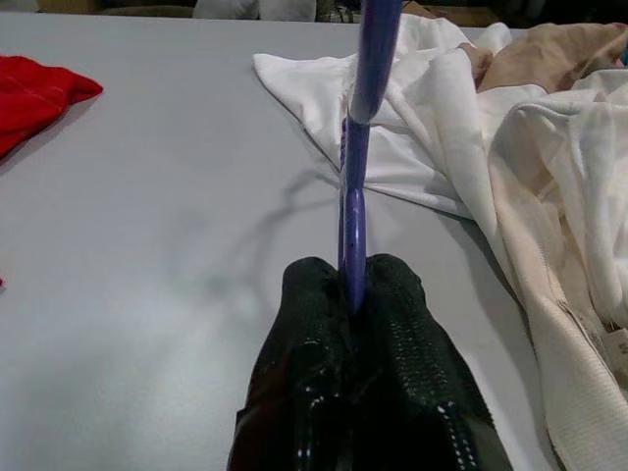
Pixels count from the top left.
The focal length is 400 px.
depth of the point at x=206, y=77 about 16 in
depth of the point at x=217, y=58 about 18 in
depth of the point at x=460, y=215 about 10 in
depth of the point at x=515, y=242 about 8 in
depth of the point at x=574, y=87 about 10 in
